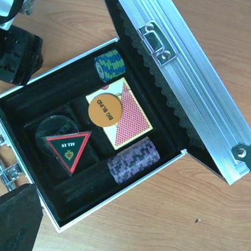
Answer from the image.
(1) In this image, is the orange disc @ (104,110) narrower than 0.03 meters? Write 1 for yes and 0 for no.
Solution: 0
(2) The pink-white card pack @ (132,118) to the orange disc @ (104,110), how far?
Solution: 0.042 meters.
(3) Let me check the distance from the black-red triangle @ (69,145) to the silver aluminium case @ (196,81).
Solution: 0.252 meters.
